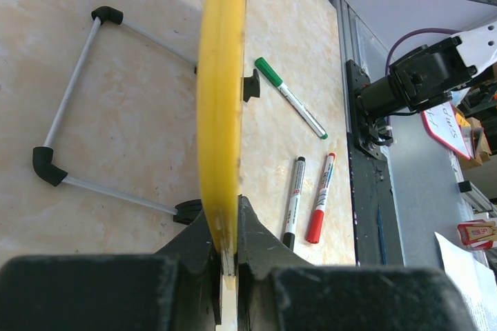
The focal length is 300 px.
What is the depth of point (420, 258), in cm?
48.1
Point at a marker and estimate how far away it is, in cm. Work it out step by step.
Pixel: (323, 134)
Endpoints: (257, 59), (326, 137)
Apparent span = sqrt((326 - 257)**2 + (137 - 59)**2) = 104 px
True span ~ 14.2 cm
Distance from the camera = focal length * true span / apparent span = 300 * 14.2 / 104 = 41.0 cm
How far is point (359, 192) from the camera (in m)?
0.429
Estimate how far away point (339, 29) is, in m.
0.602
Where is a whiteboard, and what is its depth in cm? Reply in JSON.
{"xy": [439, 120], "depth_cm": 76.7}
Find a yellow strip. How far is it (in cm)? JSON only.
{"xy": [219, 74], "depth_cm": 6.3}
